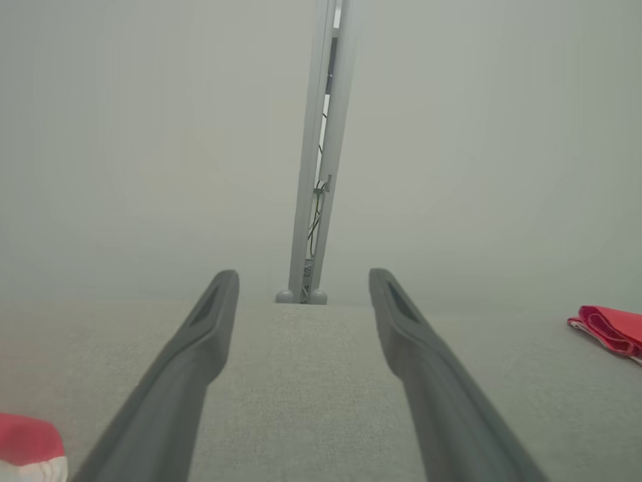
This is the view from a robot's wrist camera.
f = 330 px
| depth diff the spot at pixel column 560, row 386 - the spot at pixel column 33, row 360 | 5.5 cm. |
| farther of the spot at pixel column 256, row 363 and the spot at pixel column 507, row 199 | The spot at pixel column 507, row 199. |
| the spot at pixel column 350, row 309/the spot at pixel column 330, row 448 closer to camera | The spot at pixel column 330, row 448. |
